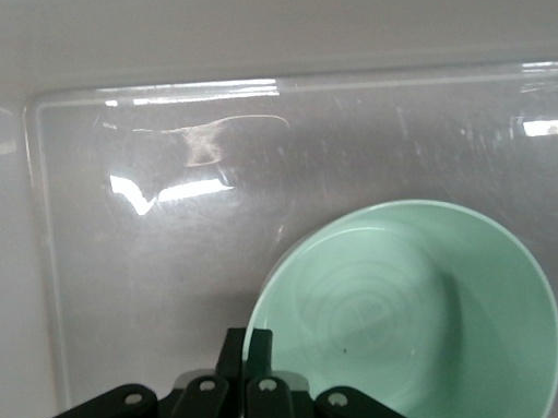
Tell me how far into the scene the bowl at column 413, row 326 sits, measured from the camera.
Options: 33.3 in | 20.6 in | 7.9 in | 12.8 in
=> 7.9 in
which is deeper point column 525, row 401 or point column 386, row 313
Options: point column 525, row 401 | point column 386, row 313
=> point column 386, row 313
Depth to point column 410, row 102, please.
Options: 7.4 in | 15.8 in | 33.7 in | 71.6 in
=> 7.4 in
